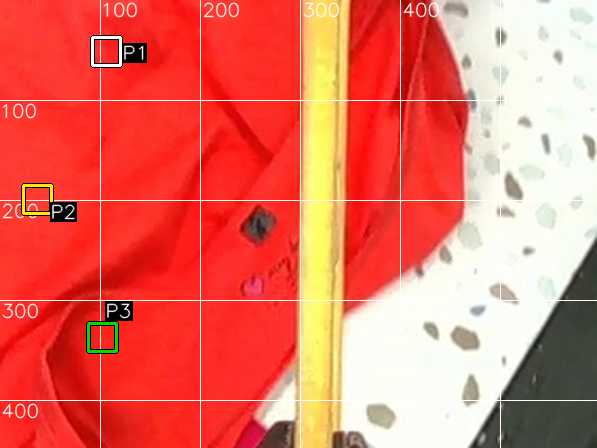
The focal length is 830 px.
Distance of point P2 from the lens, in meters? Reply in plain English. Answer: I'd estimate 0.410m.
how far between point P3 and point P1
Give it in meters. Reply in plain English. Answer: roughly 0.152m
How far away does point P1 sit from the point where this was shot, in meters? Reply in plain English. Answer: I'd say 0.446m.
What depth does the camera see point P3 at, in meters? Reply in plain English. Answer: Around 0.392m.
